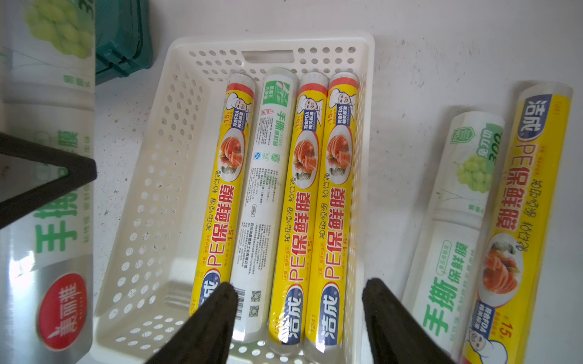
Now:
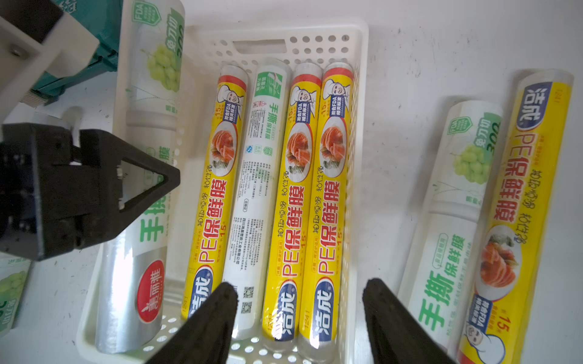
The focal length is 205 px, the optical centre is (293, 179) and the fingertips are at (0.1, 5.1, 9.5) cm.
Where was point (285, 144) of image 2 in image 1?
[292, 151]
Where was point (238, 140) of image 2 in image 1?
[246, 147]
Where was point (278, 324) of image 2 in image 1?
[285, 328]
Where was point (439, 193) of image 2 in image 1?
[443, 201]
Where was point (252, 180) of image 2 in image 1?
[260, 186]
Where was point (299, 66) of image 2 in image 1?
[306, 75]
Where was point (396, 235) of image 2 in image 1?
[400, 242]
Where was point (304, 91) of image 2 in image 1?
[310, 100]
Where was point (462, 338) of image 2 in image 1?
[465, 344]
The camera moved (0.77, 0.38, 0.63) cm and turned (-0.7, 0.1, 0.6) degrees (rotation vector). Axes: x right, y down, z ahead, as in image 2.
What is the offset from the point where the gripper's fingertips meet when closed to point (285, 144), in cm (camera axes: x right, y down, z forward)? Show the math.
Match in image 1: (292, 151)
Lens distortion: small
Corrected for the turn = (292, 151) rotated by (0.7, -0.1, -0.6) degrees = (291, 148)
Shift in x = 291 - 285 = 6 px, too small to triangulate
Depth by eye ~ 25.0 cm
Right of the camera ~ -0.9 cm
Down from the camera ~ -4.0 cm
Offset = (right, down, depth) - fingertips = (-0.9, -4.0, 25.0) - (0.1, 5.1, 9.5) = (-1.0, -9.1, 15.5) cm
Would the fingertips close on that exact spot? no
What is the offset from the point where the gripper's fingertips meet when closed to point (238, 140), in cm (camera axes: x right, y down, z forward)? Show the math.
Match in image 1: (246, 147)
Lens distortion: small
Corrected for the turn = (246, 147) rotated by (0.7, -0.1, -0.6) degrees = (245, 145)
Shift in x = 245 - 238 = 7 px, too small to triangulate
Depth by eye ~ 27.2 cm
Right of the camera ~ -7.2 cm
Down from the camera ~ -4.8 cm
Offset = (right, down, depth) - fingertips = (-7.2, -4.8, 27.2) - (0.1, 5.1, 9.5) = (-7.3, -9.9, 17.7) cm
Would the fingertips close on that exact spot? no
